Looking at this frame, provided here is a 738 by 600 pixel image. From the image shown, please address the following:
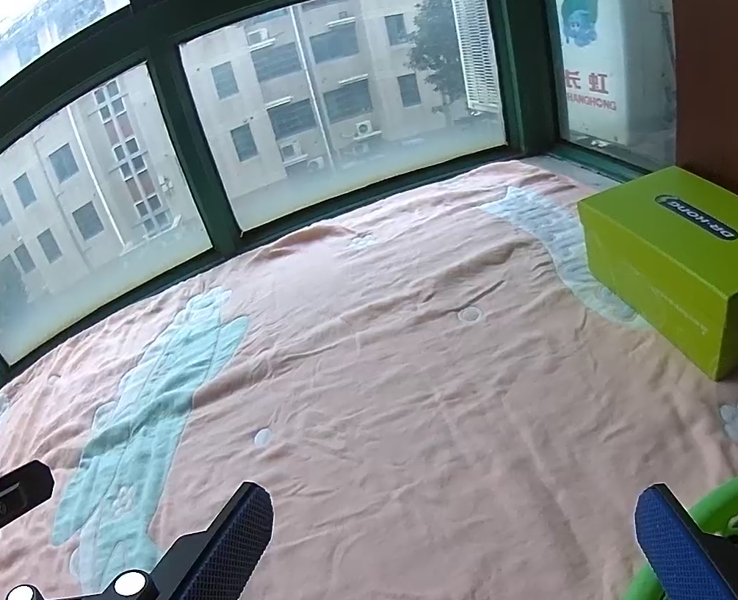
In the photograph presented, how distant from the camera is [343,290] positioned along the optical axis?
0.564 meters

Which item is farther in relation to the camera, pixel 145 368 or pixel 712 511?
pixel 145 368

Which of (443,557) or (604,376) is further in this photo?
(604,376)

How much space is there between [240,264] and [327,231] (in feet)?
0.510

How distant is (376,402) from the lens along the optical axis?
15.08 inches

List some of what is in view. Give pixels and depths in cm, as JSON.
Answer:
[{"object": "lime-green box", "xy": [700, 268], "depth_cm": 26.8}]

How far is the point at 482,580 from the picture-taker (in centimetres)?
22.3

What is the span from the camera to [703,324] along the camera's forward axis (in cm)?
27.4

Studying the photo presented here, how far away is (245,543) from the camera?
9.3 cm

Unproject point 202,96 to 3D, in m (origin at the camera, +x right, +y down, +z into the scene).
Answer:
(-0.295, -0.349, 0.684)

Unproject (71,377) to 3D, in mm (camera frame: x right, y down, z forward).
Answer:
(-499, 105, 623)

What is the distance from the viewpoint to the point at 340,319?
0.509 metres

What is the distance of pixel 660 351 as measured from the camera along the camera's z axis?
1.062ft

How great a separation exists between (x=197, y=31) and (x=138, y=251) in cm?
40.3

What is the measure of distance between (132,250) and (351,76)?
502 mm

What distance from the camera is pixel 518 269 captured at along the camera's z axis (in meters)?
0.490

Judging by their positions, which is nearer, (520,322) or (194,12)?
(520,322)

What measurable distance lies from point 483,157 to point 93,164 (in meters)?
0.743
